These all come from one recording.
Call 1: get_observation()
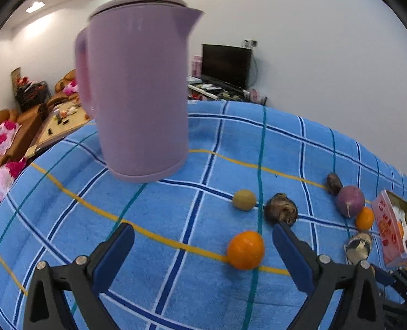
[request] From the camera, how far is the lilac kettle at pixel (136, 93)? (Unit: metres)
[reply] 0.149
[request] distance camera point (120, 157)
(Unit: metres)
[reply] 0.193
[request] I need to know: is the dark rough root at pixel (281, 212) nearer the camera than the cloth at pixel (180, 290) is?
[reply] Nope.
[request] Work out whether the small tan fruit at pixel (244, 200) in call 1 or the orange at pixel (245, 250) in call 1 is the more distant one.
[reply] small tan fruit
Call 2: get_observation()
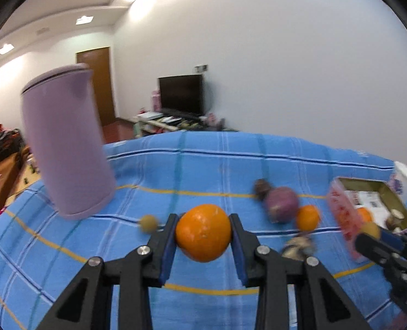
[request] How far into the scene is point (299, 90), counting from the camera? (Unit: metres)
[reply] 1.042
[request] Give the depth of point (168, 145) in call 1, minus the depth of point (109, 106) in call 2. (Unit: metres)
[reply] -3.364
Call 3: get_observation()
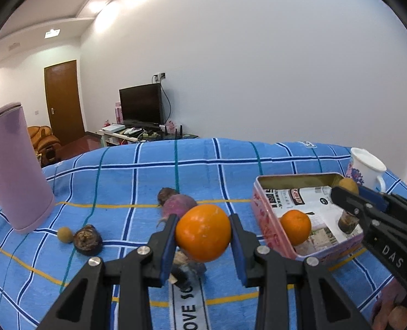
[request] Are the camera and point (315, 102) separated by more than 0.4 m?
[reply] Yep.
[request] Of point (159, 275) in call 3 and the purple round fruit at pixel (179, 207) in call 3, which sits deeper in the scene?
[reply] purple round fruit at pixel (179, 207) in call 3
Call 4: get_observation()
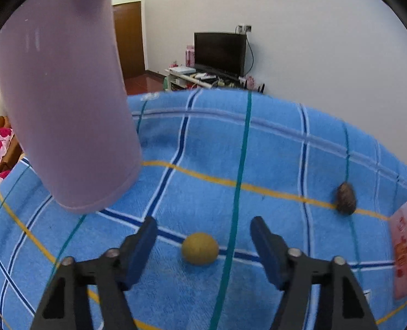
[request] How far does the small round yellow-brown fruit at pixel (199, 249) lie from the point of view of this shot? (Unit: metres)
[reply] 0.107
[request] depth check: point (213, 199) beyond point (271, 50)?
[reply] Nope.
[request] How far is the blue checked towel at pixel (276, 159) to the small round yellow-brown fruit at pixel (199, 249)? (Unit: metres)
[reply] 0.133
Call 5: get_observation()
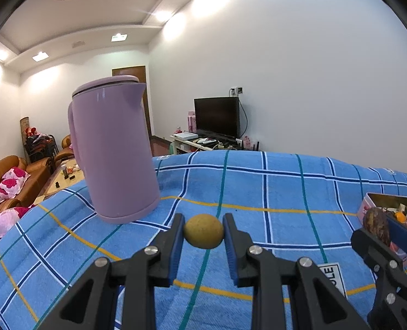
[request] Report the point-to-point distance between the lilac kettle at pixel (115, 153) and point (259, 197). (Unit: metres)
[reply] 0.248
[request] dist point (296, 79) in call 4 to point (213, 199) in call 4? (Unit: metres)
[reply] 1.387
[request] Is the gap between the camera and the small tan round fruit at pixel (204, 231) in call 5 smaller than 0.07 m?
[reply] Nope.
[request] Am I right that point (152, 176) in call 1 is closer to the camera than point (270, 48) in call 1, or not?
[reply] Yep.
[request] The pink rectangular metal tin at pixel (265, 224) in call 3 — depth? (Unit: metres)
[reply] 0.194
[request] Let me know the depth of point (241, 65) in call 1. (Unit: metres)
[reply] 1.432
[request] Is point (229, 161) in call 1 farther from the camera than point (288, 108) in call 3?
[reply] Nope.
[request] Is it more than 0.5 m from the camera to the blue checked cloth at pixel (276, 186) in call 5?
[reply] Nope.
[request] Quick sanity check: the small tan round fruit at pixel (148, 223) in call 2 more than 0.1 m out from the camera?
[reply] Yep.
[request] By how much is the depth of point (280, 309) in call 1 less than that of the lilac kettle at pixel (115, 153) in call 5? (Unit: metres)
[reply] 0.118
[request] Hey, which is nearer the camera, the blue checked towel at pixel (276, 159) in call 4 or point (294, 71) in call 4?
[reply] blue checked towel at pixel (276, 159) in call 4
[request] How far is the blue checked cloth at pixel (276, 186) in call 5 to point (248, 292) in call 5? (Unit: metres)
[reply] 0.204
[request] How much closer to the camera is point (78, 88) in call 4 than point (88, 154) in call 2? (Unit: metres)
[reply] 0.117
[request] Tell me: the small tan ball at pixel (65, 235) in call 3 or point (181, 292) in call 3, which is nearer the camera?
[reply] point (181, 292) in call 3
